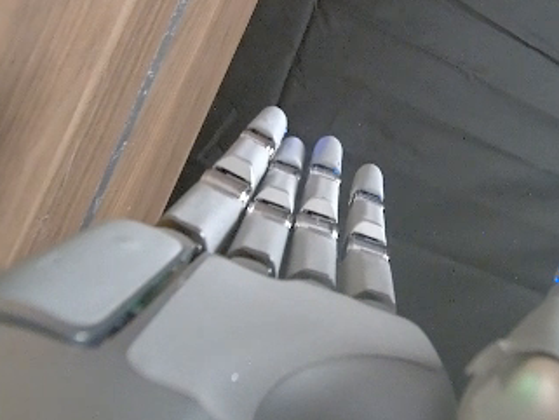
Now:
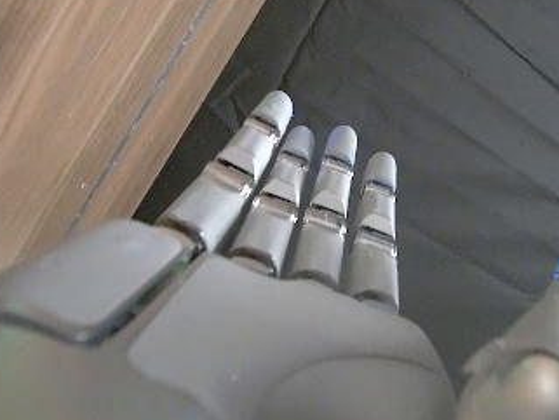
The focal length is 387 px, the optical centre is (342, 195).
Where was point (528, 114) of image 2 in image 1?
[547, 106]
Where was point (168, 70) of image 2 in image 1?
[130, 126]
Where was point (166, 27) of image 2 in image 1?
[112, 74]
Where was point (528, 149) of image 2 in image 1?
[553, 144]
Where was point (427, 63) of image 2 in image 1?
[428, 71]
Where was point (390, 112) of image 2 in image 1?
[396, 130]
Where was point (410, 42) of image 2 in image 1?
[405, 52]
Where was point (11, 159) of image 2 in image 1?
out of view
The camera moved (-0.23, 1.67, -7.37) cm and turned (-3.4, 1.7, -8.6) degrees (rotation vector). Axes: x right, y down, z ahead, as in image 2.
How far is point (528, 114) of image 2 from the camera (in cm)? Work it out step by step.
In image 1: (547, 106)
Lens distortion: small, but non-square pixels can throw off triangulation
Depth by eye ≈ 76.6 cm
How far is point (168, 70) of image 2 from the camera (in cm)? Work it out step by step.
In image 1: (130, 126)
Lens distortion: small, but non-square pixels can throw off triangulation
Depth by eye ≈ 40.7 cm
